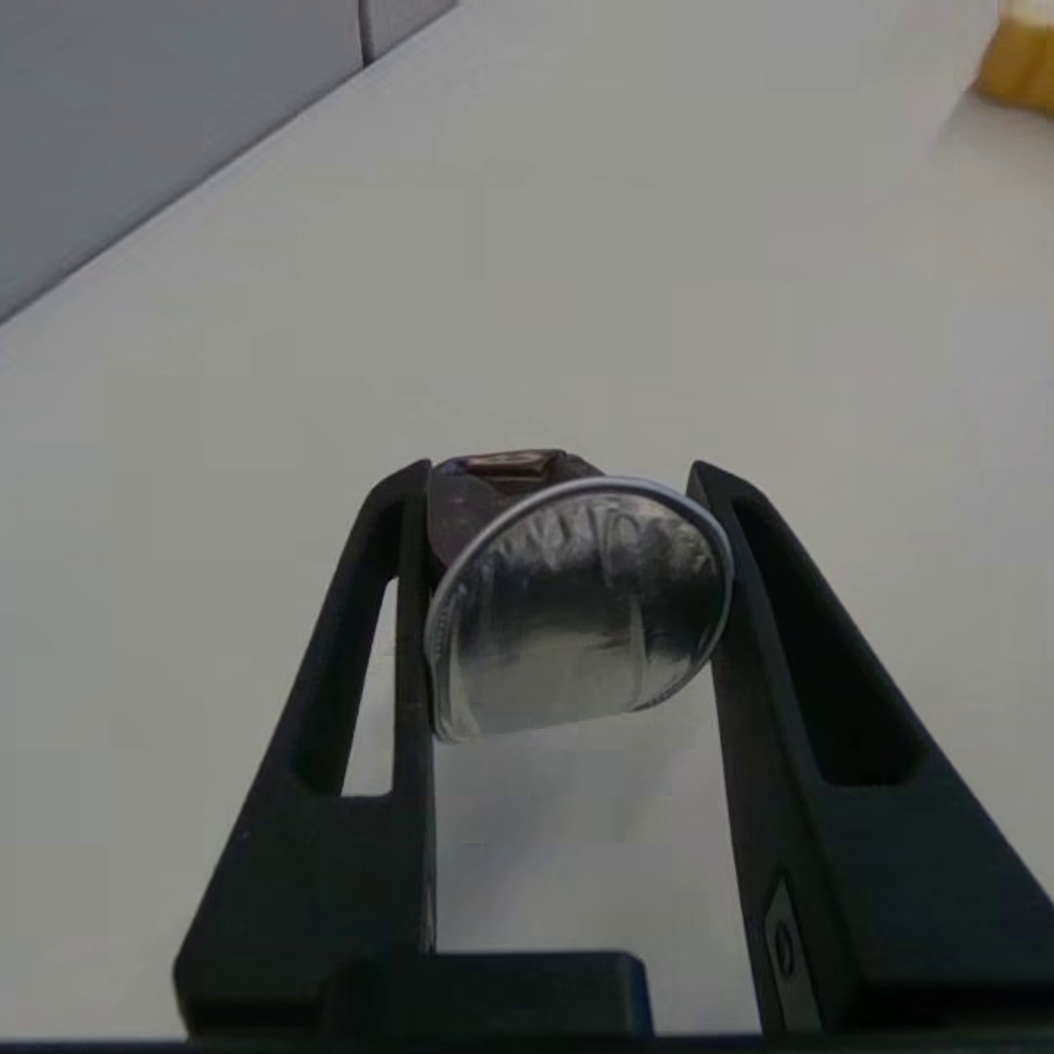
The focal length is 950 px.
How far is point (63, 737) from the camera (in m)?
0.158
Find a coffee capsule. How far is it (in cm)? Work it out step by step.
Position in the image: (577, 609)
Opposite edges: (426, 626), (733, 572)
Size in pixels = sqrt((733 - 426)**2 + (626 - 572)**2) = 312 px
Actual size ~ 3.2 cm
Depth = focal length * actual size / size in pixels = 950 * 3.2 / 312 = 9.7 cm
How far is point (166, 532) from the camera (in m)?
0.180
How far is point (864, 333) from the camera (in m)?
0.202
